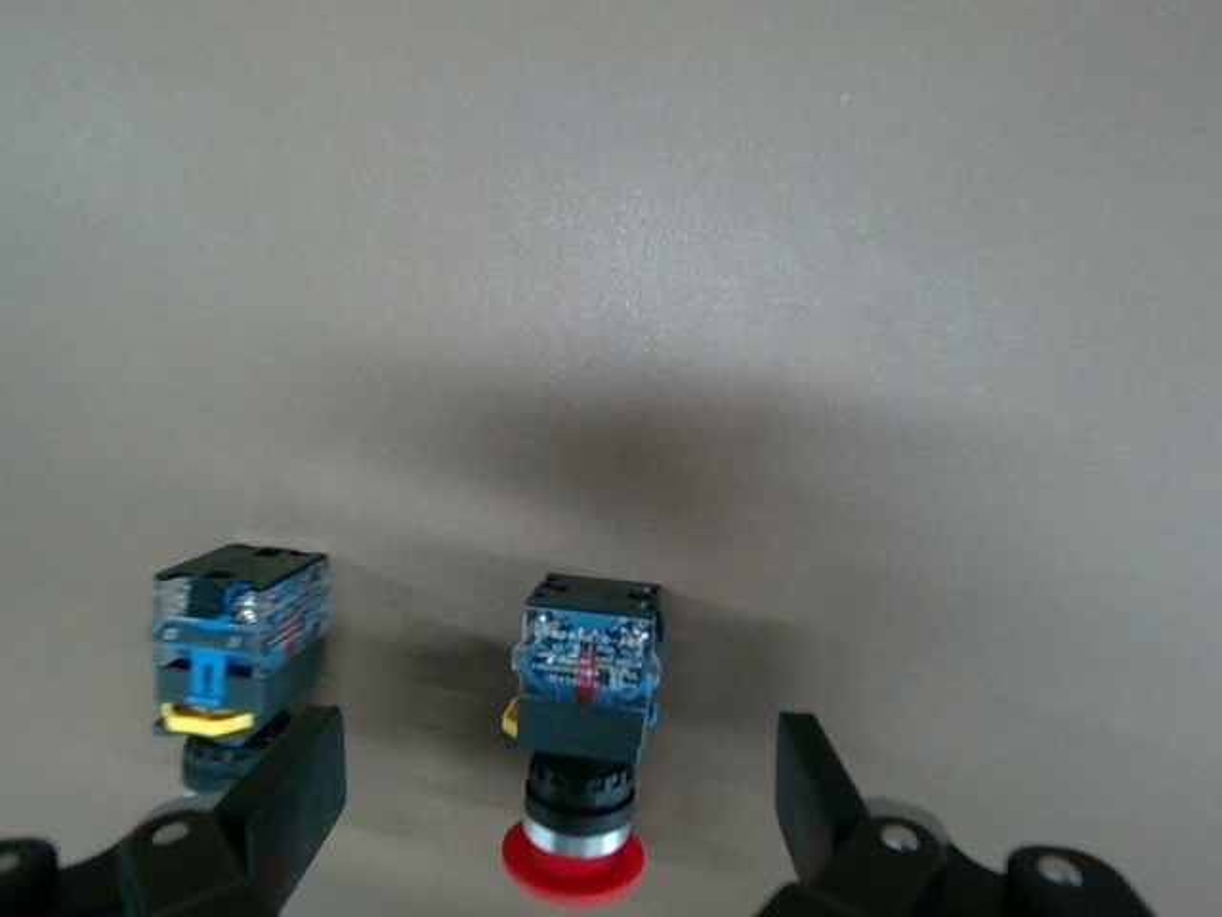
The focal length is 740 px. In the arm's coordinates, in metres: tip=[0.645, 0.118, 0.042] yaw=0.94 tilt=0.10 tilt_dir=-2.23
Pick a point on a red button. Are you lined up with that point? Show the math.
Red button: pixel (587, 736)
Where the gripper would land: (579, 692)
Gap right in the picture ≈ 0.002 m
Gap up in the picture ≈ -0.011 m
Picture right, in the arm's axes = (cos(yaw), sin(yaw)) = (cos(0.94), sin(0.94)) = (0.590, 0.808)
Picture up, in the arm's axes = (-sin(yaw), cos(yaw)) = (-0.808, 0.590)
Move = gap right × picture right + gap up × picture up = 0.002 × (0.590, 0.808) + (-0.011) × (-0.808, 0.590) = (0.010, -0.005) m
Goal = tip + move = (0.645, 0.118) + (0.010, -0.005) = (0.655, 0.113) m
Length of the move = √(0.010² + (-0.005)²) = 0.011 m
Lined up (within 0.02 m)? 0.011 < 0.02, so yes
